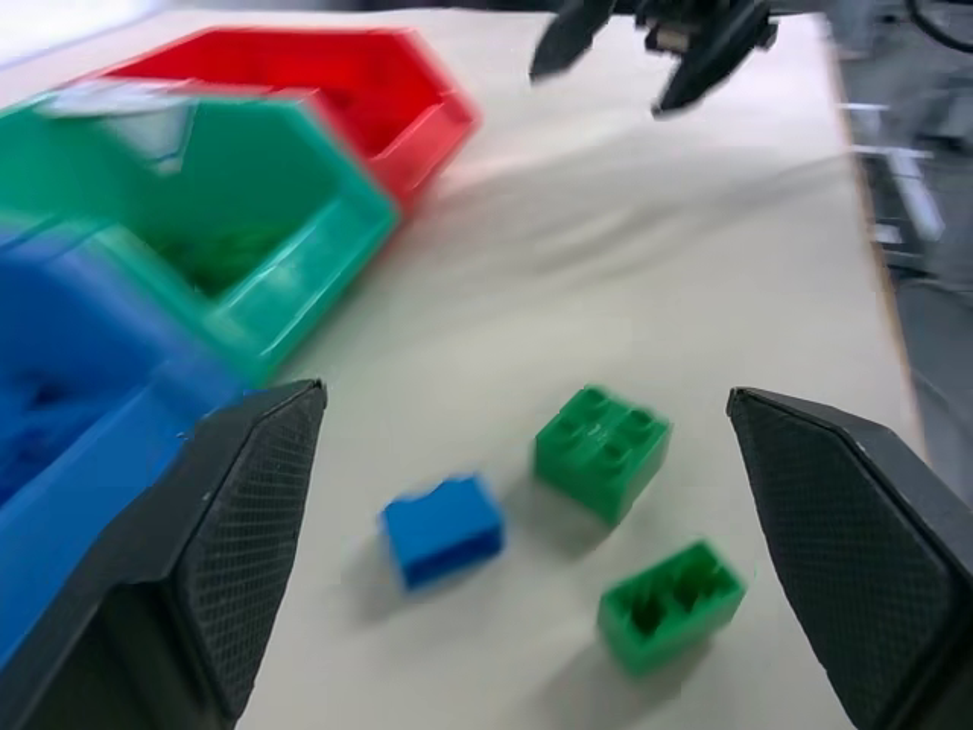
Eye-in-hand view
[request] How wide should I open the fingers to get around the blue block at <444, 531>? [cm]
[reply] Somewhere near 3 centimeters.
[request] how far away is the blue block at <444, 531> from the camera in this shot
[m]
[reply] Somewhere near 0.16 meters.
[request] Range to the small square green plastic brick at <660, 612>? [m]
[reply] Around 0.14 meters.
